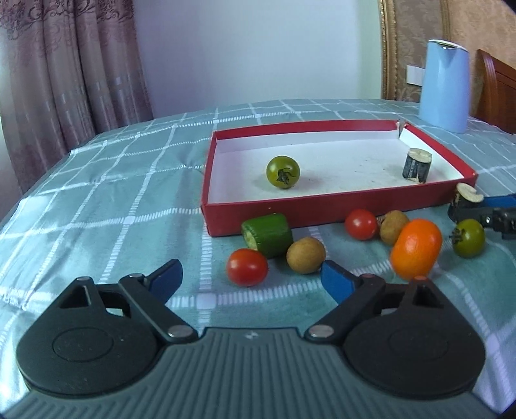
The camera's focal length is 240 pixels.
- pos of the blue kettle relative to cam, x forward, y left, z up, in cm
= (42.3, -45.9, 23.3)
